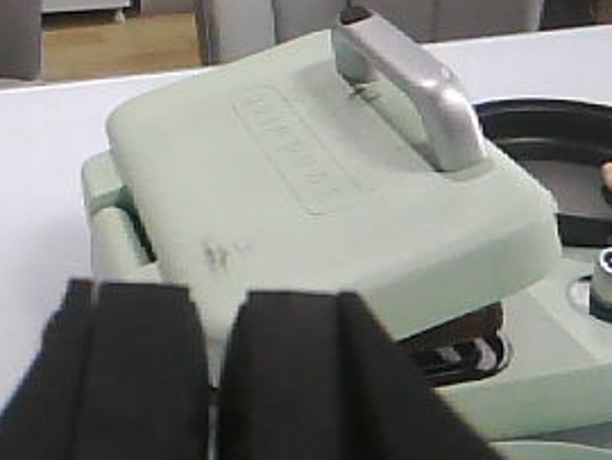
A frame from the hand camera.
<question>Estimate the camera's range to the point at column 493, row 130.
1. 2981 millimetres
2. 716 millimetres
3. 1461 millimetres
4. 6081 millimetres</question>
<answer>2. 716 millimetres</answer>
<question>Estimate the camera's range to the point at column 100, row 354.
1. 47 millimetres
2. 10 millimetres
3. 100 millimetres
4. 22 millimetres</question>
<answer>3. 100 millimetres</answer>
<question>Estimate the camera's range to the point at column 191, row 361.
1. 170 millimetres
2. 101 millimetres</question>
<answer>2. 101 millimetres</answer>
<question>Estimate the camera's range to the point at column 266, row 114.
1. 337 millimetres
2. 588 millimetres</question>
<answer>2. 588 millimetres</answer>
<question>Estimate the camera's range to the point at column 10, row 66.
1. 1007 millimetres
2. 1754 millimetres</question>
<answer>2. 1754 millimetres</answer>
<question>Estimate the camera's range to the point at column 302, row 46.
1. 1119 millimetres
2. 1923 millimetres
3. 651 millimetres</question>
<answer>3. 651 millimetres</answer>
